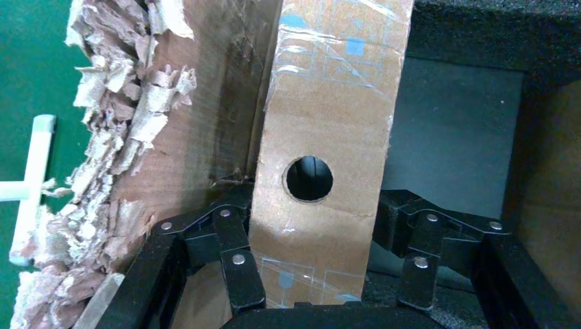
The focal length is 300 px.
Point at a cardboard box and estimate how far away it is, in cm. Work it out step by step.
Location: (342, 41)
Opposite edges: (262, 141), (384, 160)
Apparent span = sqrt((384 - 262)^2 + (160 - 141)^2) = 123 px
True span ≈ 5.1 cm
Depth = focal length * true span / apparent span = 300 * 5.1 / 123 = 12.4 cm
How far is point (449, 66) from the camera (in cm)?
29.1
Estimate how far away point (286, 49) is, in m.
0.120
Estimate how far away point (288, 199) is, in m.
0.125
